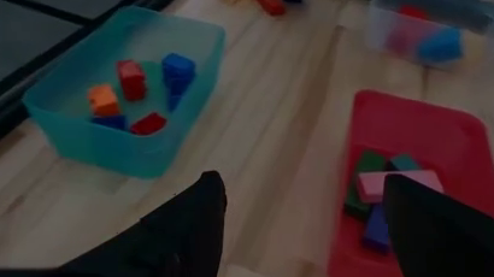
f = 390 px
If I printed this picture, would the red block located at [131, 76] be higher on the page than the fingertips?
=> Yes.
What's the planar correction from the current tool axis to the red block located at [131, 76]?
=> Left: 16.2 cm and down: 3.5 cm.
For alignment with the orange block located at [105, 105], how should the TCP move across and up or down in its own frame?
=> Left: 17.4 cm and down: 5.3 cm.
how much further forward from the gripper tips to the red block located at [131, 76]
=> 30.6 cm.
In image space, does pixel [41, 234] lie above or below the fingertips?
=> Below.
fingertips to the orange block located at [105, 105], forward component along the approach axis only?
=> 26.2 cm.
